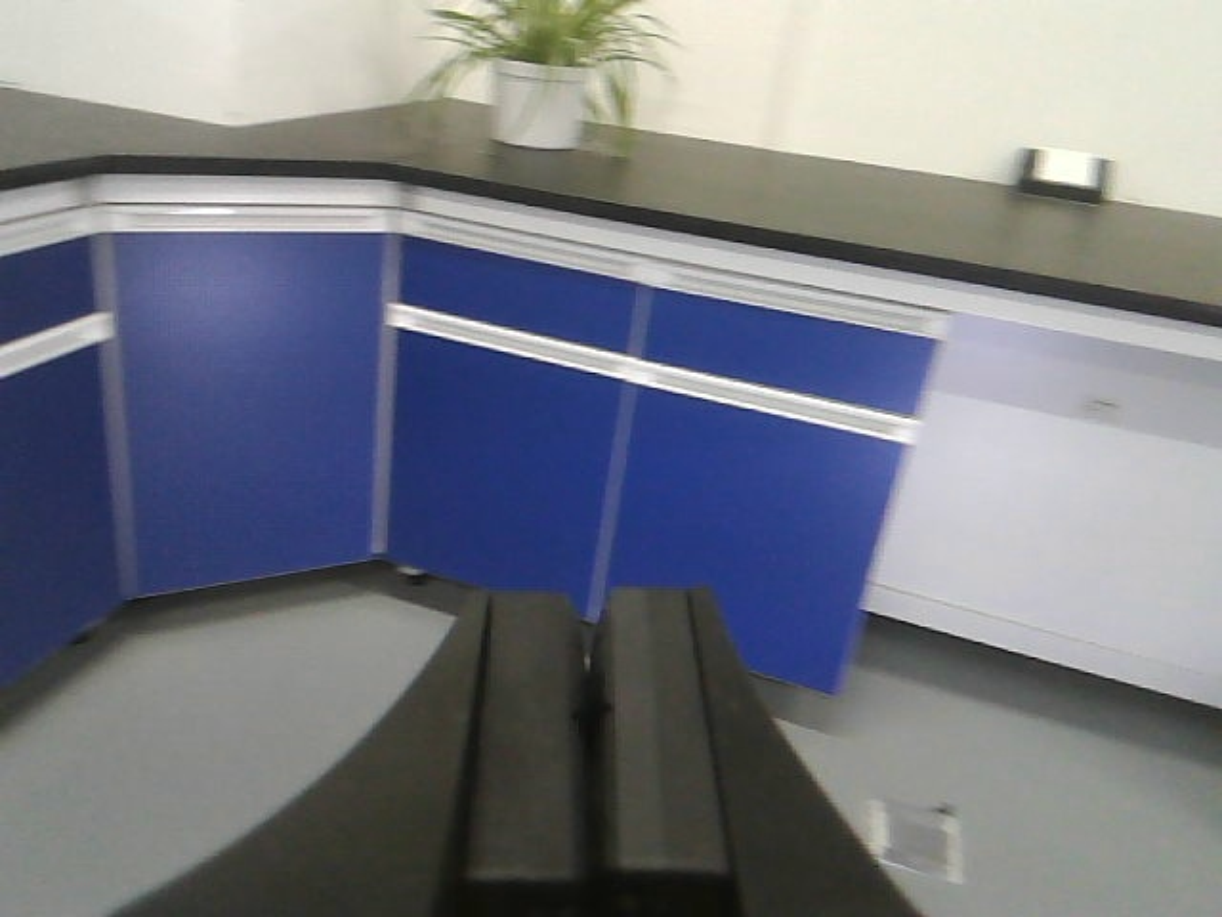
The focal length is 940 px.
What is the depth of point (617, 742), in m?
0.09
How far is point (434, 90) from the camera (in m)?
1.93
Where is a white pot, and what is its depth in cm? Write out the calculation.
Pixel: (539, 98)
Opposite edges: (493, 102), (586, 112)
Span in pixels = √((586 - 493)² + (112 - 102)²) = 94 px
Physical span ≈ 15.7 cm
Distance = focal length × physical span / span in pixels = 940 × 15.7 / 94 = 157.0 cm
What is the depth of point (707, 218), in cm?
122.2
